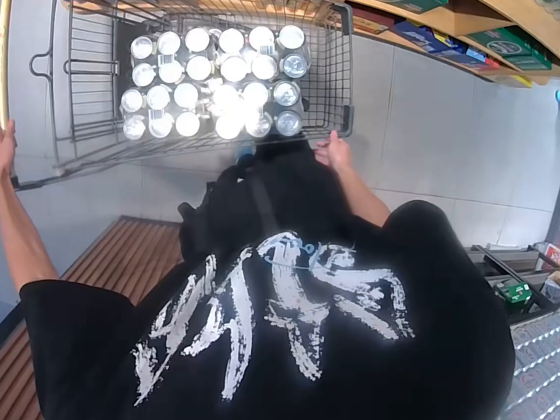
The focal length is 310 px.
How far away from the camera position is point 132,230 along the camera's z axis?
3.995 ft

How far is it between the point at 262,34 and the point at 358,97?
0.878 m

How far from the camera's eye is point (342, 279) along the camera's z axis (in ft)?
1.174

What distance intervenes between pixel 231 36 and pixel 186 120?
21.2 centimetres

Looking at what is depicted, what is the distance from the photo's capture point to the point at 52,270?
35.3 centimetres

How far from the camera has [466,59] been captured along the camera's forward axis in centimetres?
110.6

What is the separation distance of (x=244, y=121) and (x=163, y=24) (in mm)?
476

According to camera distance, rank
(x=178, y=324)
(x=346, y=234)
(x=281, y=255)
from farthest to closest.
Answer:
(x=346, y=234)
(x=281, y=255)
(x=178, y=324)

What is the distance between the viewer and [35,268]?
32.6cm

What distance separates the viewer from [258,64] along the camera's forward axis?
1.953 ft

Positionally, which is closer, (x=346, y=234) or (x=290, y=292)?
(x=290, y=292)

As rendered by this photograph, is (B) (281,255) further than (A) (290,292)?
Yes

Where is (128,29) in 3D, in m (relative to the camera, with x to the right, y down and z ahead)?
(-0.383, -0.472, 0.621)

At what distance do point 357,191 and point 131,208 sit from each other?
1170mm

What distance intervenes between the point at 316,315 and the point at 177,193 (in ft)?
3.865

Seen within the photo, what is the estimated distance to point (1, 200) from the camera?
33.9 cm

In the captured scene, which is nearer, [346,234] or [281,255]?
[281,255]

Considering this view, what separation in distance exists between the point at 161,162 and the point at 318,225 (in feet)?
3.207

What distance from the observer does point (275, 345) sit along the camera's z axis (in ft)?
0.807

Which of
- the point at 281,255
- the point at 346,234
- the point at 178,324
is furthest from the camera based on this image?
the point at 346,234

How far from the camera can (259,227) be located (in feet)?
1.599

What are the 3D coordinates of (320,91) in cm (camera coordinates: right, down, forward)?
(13.5, -36.7, 89.7)

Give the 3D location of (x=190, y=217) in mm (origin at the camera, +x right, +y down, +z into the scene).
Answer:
(-173, 15, 578)
